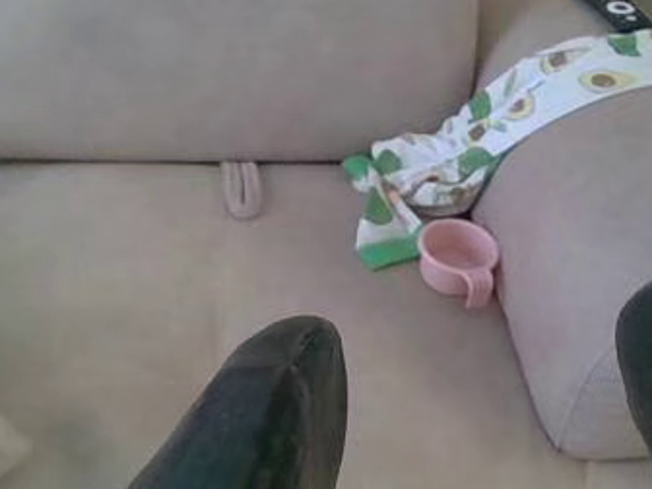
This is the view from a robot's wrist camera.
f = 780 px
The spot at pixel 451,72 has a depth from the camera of 0.880 m.
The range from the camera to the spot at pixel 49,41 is 0.858 m.
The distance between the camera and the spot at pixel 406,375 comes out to 0.672 m.
